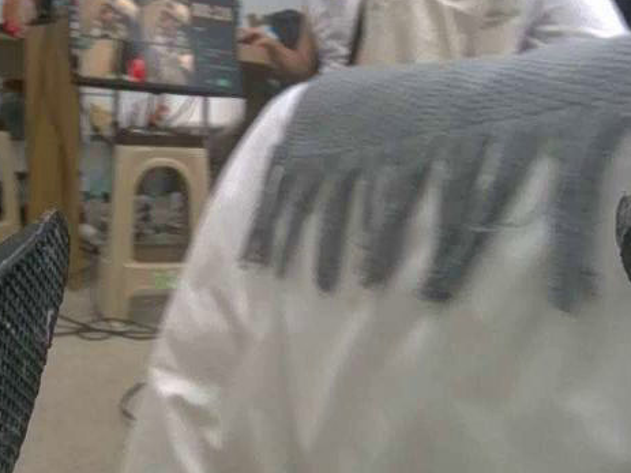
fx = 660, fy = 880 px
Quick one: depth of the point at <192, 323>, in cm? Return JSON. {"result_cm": 61.3}
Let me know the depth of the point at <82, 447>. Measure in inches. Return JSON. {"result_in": 46.4}
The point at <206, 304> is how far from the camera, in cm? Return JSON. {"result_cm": 61.5}
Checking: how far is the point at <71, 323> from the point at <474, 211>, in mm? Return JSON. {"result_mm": 1625}
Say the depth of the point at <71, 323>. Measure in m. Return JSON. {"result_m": 1.830}
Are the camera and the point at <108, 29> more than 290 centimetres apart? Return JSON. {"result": false}
